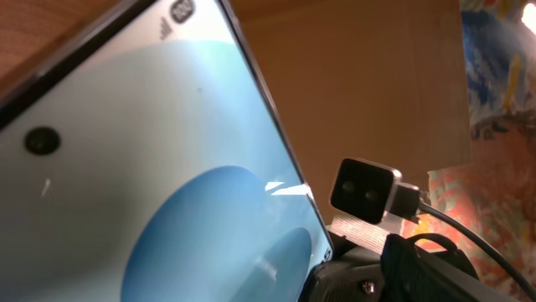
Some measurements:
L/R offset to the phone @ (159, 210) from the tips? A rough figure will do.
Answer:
left by 2 cm
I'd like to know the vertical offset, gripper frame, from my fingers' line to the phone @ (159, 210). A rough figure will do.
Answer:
up by 4 cm
